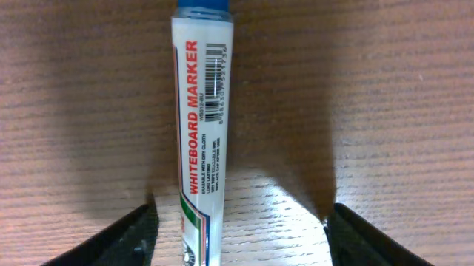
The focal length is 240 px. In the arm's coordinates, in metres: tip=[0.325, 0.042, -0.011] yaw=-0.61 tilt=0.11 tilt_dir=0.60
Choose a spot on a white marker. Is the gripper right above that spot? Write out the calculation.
White marker: at (203, 26)
Going straight down, the gripper lands at: (236, 214)
Error right in the image ≈ -0.009 m
Error up in the image ≈ 0.069 m
Image right, in the arm's axes = (cos(yaw), sin(yaw)) = (cos(-0.61), sin(-0.61)) = (0.820, -0.573)
Image up, in the arm's axes = (-sin(yaw), cos(yaw)) = (0.573, 0.820)
Move = error right × image right + error up × image up = -0.009 × (0.820, -0.573) + 0.069 × (0.573, 0.820) = (0.032, 0.062) m
Goal = tip + move = (0.325, 0.042) + (0.032, 0.062) = (0.357, 0.104) m
Length of the move = √(0.032² + 0.062²) = 0.070 m
Lined up (within 0.02 m)? 0.070 ≥ 0.02, so no
